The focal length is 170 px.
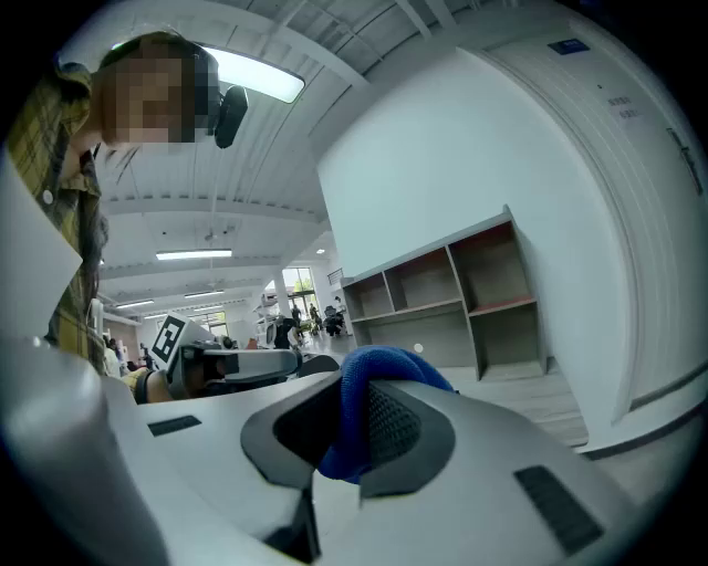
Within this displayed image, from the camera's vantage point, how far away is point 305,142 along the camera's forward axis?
4.844 feet

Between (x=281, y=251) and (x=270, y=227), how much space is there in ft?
3.775

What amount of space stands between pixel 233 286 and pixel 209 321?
3.965 feet

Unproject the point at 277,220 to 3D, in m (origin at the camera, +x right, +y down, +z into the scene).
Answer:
(-1.332, -1.136, 2.637)

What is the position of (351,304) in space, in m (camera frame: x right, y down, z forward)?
(-0.018, 0.114, 1.022)

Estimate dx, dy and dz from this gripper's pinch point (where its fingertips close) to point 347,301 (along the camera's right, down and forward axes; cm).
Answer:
(-3.1, 3.9, 90.7)

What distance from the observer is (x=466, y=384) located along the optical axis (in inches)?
20.94

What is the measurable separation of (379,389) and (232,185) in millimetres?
2585

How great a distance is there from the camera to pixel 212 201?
1491 mm

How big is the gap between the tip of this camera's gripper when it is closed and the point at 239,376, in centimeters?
11.5

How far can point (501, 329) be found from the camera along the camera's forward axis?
21.95 inches

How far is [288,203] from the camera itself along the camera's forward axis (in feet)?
7.978

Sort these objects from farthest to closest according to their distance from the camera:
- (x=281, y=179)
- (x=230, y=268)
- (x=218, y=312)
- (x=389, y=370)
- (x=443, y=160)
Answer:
(x=218, y=312) → (x=230, y=268) → (x=281, y=179) → (x=443, y=160) → (x=389, y=370)

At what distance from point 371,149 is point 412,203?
20.68 inches

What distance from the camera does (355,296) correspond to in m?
1.071

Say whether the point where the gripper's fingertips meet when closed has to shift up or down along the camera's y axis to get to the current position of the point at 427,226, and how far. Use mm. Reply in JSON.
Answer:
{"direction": "up", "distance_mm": 350}

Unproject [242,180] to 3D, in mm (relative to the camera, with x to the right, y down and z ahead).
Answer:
(-1396, -1324, 1666)

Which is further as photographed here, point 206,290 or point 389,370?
point 206,290

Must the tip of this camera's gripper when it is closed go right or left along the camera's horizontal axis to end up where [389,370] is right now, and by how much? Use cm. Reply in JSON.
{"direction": "right", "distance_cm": 2.9}

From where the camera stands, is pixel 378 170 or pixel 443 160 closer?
pixel 443 160

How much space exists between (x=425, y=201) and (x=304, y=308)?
3.846 metres

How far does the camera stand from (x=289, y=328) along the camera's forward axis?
329.4cm

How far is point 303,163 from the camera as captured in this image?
176.5 cm

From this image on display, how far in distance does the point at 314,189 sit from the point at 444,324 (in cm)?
250.8

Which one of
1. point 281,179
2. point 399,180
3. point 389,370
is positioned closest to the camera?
point 389,370

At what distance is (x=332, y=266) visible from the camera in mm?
3928

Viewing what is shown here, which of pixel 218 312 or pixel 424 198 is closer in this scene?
pixel 424 198
